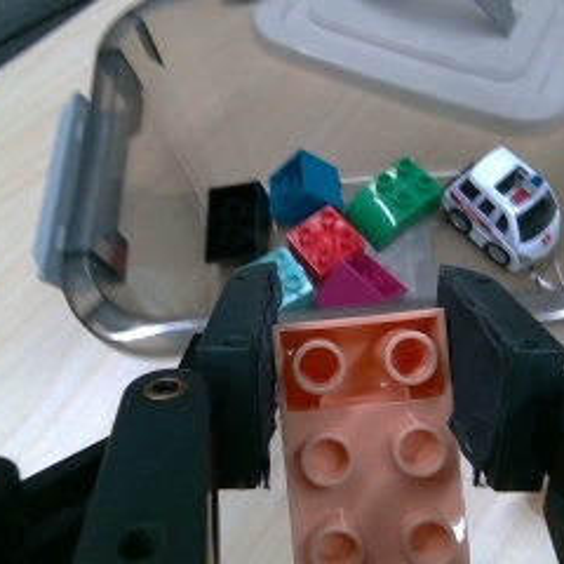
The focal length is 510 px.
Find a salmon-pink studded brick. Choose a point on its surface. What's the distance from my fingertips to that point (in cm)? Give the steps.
Where the fingertips would meet: pixel (357, 316), depth ≈ 11.4 cm
Salmon-pink studded brick: pixel (370, 433), depth ≈ 9.2 cm
Forward = object depth - fingertip depth = 9.2 - 11.4 = -2.2 cm
Right of the fingertips ≈ 0.0 cm
Down from the fingertips ≈ 2.0 cm
Total distance = sqrt(forward^2 + right^2 + down^2) = sqrt((-2.2)^2 + 0.0^2 + 2.0^2) = 3.0 cm
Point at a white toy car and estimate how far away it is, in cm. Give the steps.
Location: (504, 210)
Opposite edges: (464, 170), (551, 248)
Size in pixels = sqrt((551 - 464)^2 + (248 - 170)^2) = 117 px
Real size ≈ 6.4 cm
Distance from the camera = focal length * real size / size in pixels = 510 * 6.4 / 117 = 27.9 cm
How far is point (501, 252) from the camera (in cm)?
28.2
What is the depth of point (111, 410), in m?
0.275
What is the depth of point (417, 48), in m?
0.359
